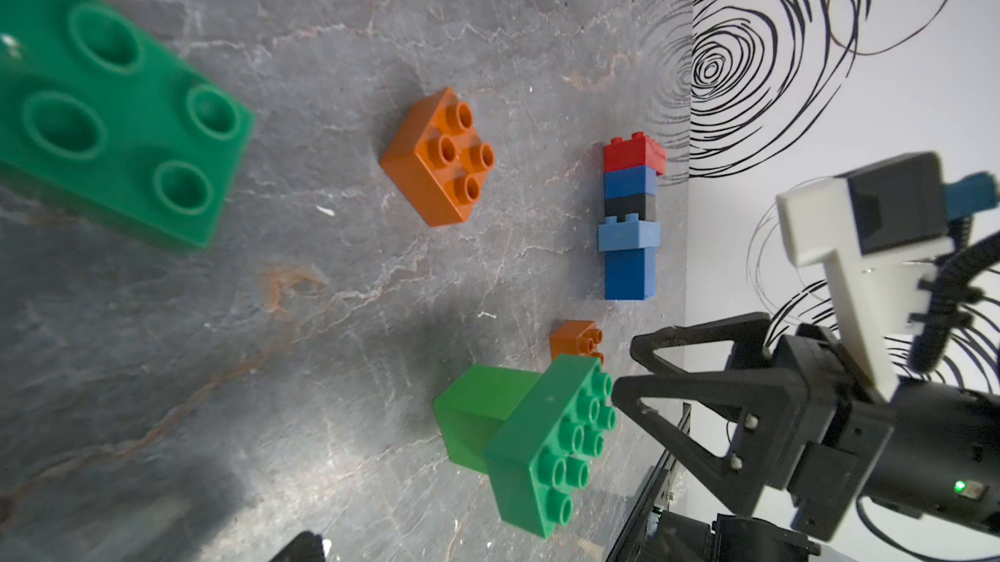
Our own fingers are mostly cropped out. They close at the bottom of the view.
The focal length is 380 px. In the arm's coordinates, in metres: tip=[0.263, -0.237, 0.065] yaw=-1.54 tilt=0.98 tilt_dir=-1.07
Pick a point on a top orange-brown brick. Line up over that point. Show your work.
Top orange-brown brick: at (437, 160)
Where the gripper would land: (346, 482)
Error right in the picture ~ 0.023 m
Error up in the picture ~ 0.102 m
Picture right, in the arm's axes = (cos(yaw), sin(yaw)) = (cos(-1.54), sin(-1.54)) = (0.031, -1.000)
Picture up, in the arm's axes = (-sin(yaw), cos(yaw)) = (1.000, 0.031)
Move = error right * picture right + error up * picture up = 0.023 * (0.031, -1.000) + 0.102 * (1.000, 0.031) = (0.103, -0.020) m
New position = tip + move = (0.263, -0.237) + (0.103, -0.020) = (0.366, -0.257) m
Distance to move = sqrt(0.103**2 + (-0.020)**2) = 0.105 m
Already lined up (within 0.02 m)? 0.105 >= 0.02, so no
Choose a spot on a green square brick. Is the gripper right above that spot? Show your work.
Green square brick: at (79, 112)
Where the gripper would land: (346, 482)
Error right in the picture ~ -0.061 m
Error up in the picture ~ 0.087 m
Picture right, in the arm's axes = (cos(yaw), sin(yaw)) = (cos(-1.54), sin(-1.54)) = (0.031, -1.000)
Picture up, in the arm's axes = (-sin(yaw), cos(yaw)) = (1.000, 0.031)
Move = error right * picture right + error up * picture up = -0.061 * (0.031, -1.000) + 0.087 * (1.000, 0.031) = (0.085, 0.064) m
New position = tip + move = (0.263, -0.237) + (0.085, 0.064) = (0.348, -0.173) m
Distance to move = sqrt(0.085**2 + 0.064**2) = 0.106 m
Lined up (within 0.02 m)? 0.106 >= 0.02, so no
